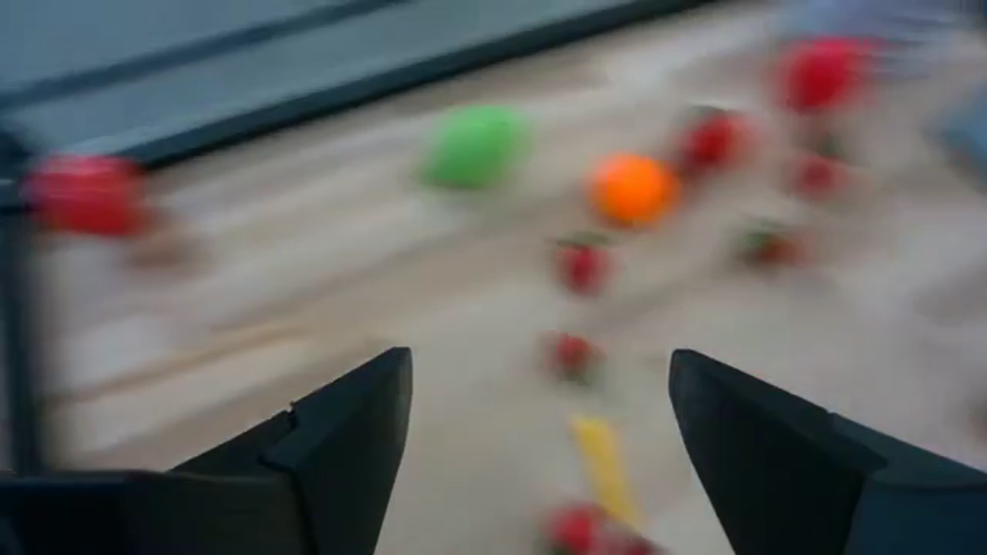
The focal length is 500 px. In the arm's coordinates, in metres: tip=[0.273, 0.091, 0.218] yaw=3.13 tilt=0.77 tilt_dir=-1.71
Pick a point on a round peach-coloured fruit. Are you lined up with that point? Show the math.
Round peach-coloured fruit: at (636, 184)
Where the gripper would land, going straight down: (474, 454)
Offset right in the picture: about 0.108 m
Offset up in the picture: about 0.178 m
Picture right, in the arm's axes = (cos(yaw), sin(yaw)) = (cos(3.13), sin(3.13)) = (-1.000, 0.012)
Picture up, in the arm's axes = (-sin(yaw), cos(yaw)) = (-0.012, -1.000)
Move = offset right * picture right + offset up * picture up = 0.108 * (-1.000, 0.012) + 0.178 * (-0.012, -1.000) = (-0.110, -0.177) m
New position = tip + move = (0.273, 0.091) + (-0.110, -0.177) = (0.163, -0.086) m
Length of the move = sqrt((-0.110)^2 + (-0.177)^2) = 0.208 m
Lined up (within 0.02 m)? 0.208 >= 0.02, so no
